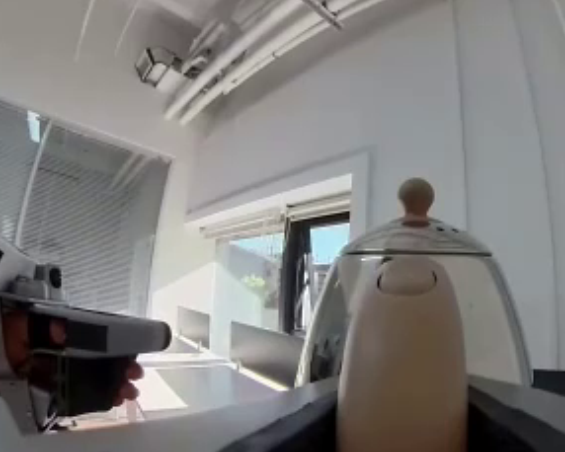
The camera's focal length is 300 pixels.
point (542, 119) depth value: 76 centimeters
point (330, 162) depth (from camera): 159 centimeters
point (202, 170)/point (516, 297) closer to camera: point (516, 297)
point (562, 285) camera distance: 63 centimeters
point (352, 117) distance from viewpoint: 157 centimeters
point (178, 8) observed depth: 276 centimeters
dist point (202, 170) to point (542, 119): 291 centimeters
